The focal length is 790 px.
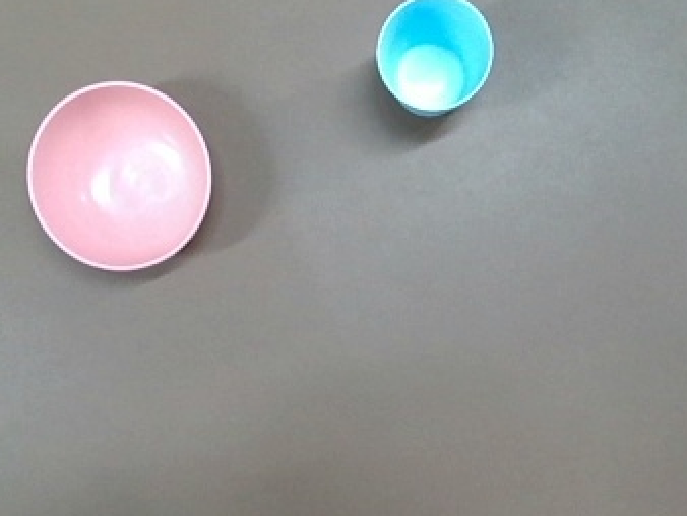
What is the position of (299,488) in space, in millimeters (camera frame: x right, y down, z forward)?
(-35, 185, 618)

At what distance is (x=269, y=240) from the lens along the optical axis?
0.62 metres

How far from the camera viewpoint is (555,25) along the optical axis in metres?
0.60

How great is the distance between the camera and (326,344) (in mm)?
616

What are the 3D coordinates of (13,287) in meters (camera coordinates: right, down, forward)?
(-0.264, 0.024, 0.635)

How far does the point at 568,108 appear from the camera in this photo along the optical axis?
60.4 cm

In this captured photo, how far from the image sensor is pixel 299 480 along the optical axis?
24.32 inches

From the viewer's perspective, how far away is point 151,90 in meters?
0.59

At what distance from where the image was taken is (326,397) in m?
0.62

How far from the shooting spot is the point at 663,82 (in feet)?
1.96

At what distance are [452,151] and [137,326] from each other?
282 mm

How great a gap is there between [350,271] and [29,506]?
12.93 inches

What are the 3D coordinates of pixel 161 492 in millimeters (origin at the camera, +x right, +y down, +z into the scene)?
(-148, 191, 626)

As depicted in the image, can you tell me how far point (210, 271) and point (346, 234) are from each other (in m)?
0.11

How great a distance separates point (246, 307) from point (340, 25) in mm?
227

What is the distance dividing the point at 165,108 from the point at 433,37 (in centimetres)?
20.4

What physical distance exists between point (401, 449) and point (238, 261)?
19.6 centimetres

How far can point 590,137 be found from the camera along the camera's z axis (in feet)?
1.98
